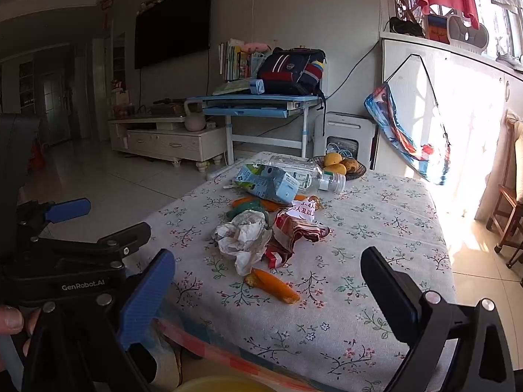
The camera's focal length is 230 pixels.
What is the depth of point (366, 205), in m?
0.40
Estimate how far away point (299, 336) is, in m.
0.18
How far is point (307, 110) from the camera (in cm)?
132.2
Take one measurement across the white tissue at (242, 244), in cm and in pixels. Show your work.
True span ≈ 6.9 cm
Edges: (222, 256), (267, 230)
Span in the image = √((267 − 222)² + (256 − 230)²) = 52 px
